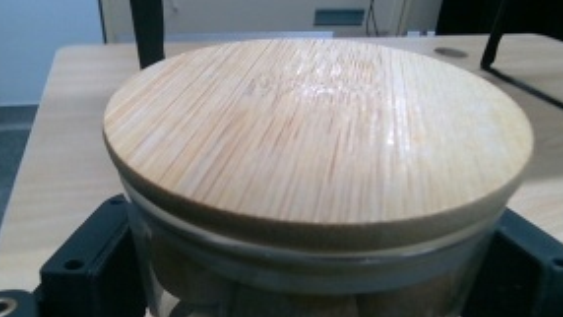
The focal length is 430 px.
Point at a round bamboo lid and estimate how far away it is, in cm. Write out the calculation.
Pixel: (323, 144)
Edge pixels: (109, 145), (530, 145)
Size in the image = 530 − 109 = 421 px
Actual size ≈ 6.2 cm
Depth = focal length × actual size / size in the image = 430 × 6.2 / 421 = 6.3 cm
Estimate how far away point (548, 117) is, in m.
0.511
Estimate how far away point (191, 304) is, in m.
0.065
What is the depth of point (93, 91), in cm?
49.9
